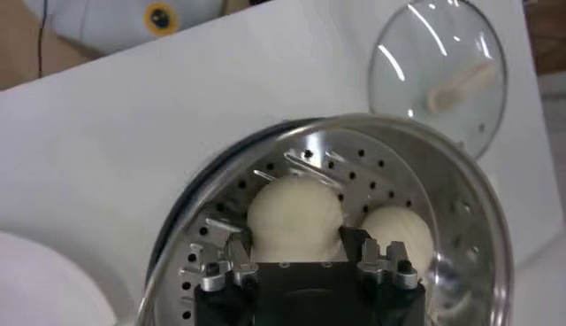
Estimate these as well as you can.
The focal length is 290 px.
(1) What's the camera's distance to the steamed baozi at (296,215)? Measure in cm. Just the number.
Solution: 22.9
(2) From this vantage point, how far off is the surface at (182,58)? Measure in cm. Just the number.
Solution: 35.5
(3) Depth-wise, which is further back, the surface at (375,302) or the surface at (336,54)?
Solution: surface at (336,54)
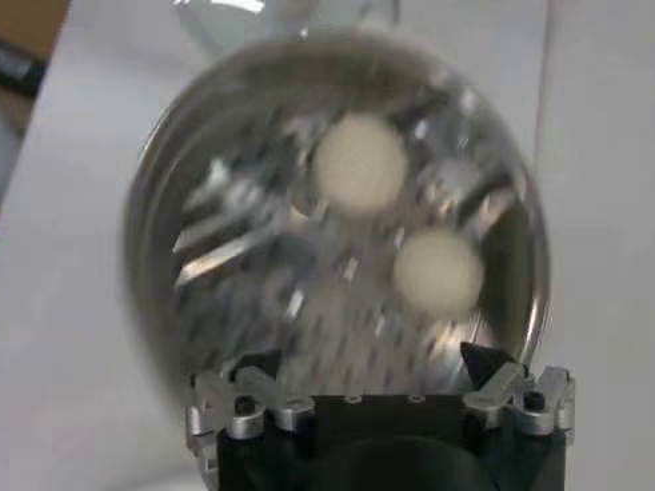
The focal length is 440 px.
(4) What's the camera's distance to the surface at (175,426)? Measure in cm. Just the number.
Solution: 43.5
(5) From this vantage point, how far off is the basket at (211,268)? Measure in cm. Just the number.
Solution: 32.1
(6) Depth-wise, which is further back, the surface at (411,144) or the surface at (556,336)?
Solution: surface at (556,336)
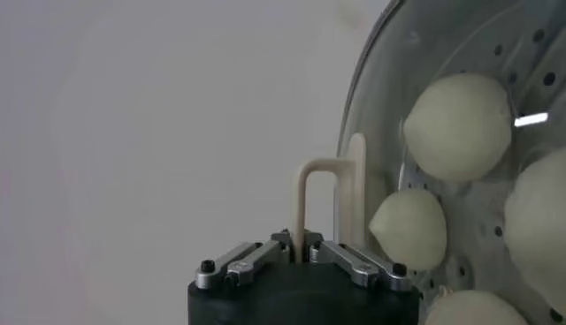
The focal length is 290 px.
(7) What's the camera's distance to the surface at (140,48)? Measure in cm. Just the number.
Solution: 49.5
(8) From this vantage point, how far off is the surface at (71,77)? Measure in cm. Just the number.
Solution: 47.8
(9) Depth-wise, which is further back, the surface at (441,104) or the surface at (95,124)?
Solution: surface at (95,124)
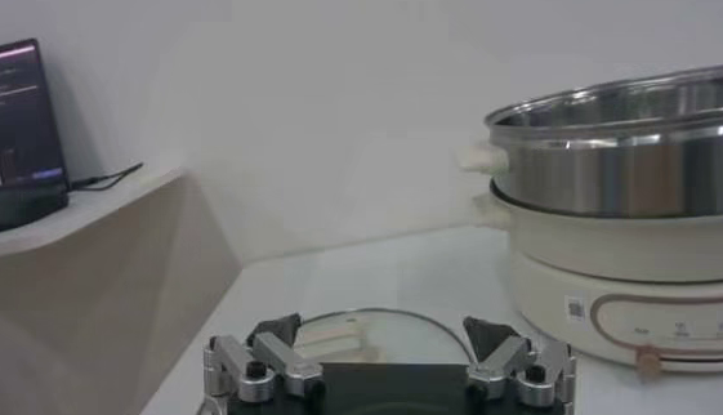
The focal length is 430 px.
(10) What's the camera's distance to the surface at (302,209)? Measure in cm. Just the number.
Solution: 78.2
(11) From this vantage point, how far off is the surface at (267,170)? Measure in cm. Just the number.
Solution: 76.6
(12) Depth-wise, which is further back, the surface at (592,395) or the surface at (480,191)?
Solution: surface at (480,191)
